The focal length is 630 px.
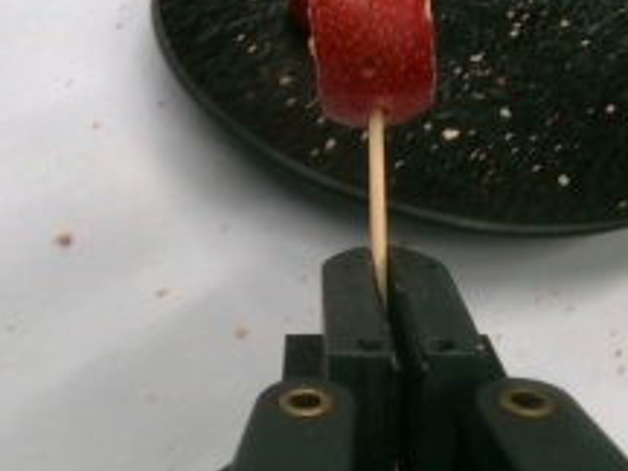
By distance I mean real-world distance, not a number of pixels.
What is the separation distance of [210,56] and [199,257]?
0.228 ft

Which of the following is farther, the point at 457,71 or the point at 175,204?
the point at 457,71

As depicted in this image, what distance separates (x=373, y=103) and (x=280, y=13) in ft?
0.538

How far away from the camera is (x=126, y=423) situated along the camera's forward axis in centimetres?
14.2

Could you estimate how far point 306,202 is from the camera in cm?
19.4

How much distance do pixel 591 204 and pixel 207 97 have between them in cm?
11.5

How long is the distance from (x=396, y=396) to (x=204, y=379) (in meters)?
0.086

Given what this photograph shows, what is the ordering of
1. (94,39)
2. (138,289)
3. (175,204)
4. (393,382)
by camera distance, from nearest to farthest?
(393,382) < (138,289) < (175,204) < (94,39)

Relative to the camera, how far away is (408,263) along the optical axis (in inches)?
3.51

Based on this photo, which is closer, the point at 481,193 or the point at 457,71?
the point at 481,193

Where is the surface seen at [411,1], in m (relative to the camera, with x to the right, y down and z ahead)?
(0.013, -0.032, 0.089)

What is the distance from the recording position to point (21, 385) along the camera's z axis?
5.71 inches

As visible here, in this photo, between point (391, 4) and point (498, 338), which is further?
point (498, 338)

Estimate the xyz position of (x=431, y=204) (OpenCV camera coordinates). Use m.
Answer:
(0.032, -0.008, 0.170)

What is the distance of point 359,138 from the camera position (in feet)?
0.649

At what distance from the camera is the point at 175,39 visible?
0.661 ft

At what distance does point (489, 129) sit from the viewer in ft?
0.702

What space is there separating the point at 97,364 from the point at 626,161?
0.170 m

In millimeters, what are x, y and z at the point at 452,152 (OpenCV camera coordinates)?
(44, -26, 201)

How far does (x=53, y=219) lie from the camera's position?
0.177 m

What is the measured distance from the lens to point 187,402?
147mm

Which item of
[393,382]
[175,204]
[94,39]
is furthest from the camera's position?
[94,39]

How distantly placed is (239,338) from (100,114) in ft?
0.314
